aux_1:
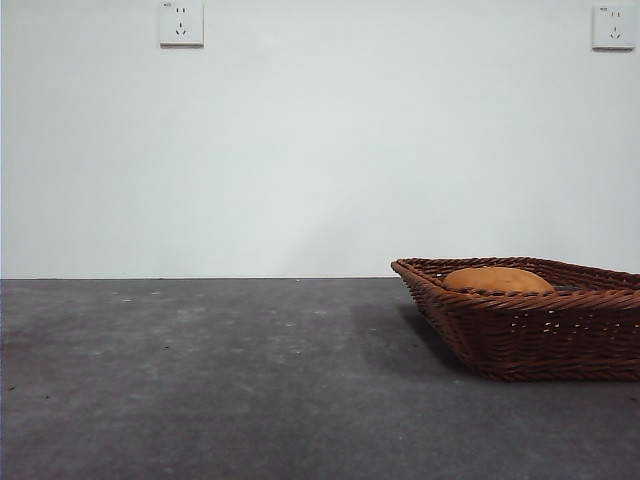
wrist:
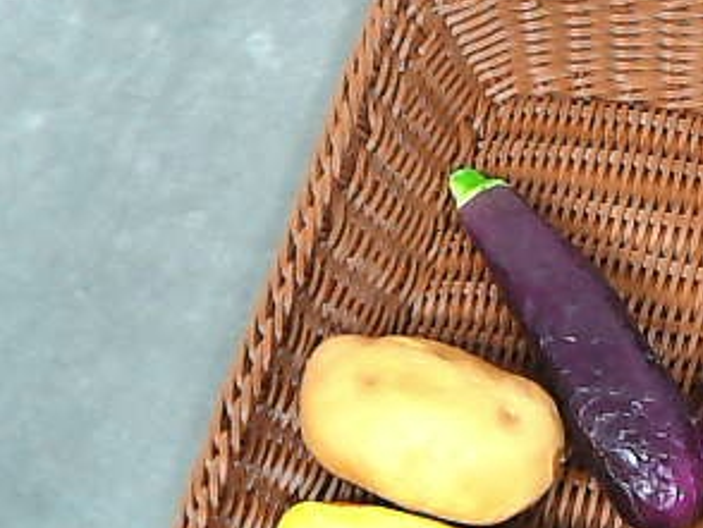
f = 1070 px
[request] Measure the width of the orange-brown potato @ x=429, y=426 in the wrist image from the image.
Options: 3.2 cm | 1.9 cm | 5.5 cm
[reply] 5.5 cm
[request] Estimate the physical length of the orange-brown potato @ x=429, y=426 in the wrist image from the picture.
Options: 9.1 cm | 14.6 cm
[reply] 9.1 cm
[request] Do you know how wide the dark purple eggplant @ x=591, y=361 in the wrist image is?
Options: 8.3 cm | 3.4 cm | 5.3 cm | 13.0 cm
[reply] 3.4 cm
